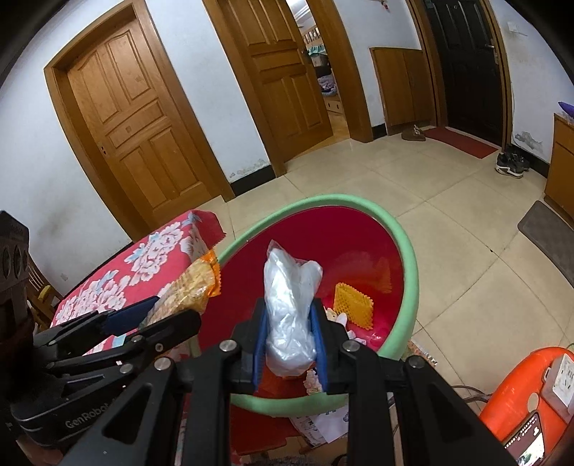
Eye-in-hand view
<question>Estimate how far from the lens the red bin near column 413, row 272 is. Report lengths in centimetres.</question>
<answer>14.9</answer>
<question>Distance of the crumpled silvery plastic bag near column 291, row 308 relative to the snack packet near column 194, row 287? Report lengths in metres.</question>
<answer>0.073</answer>
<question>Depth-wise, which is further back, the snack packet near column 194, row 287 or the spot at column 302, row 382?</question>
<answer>spot at column 302, row 382</answer>
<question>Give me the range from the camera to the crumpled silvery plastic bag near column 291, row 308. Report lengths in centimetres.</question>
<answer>10.4</answer>
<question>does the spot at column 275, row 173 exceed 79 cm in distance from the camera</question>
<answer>yes</answer>
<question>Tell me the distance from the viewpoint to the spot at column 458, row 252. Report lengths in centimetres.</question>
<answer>70.2</answer>
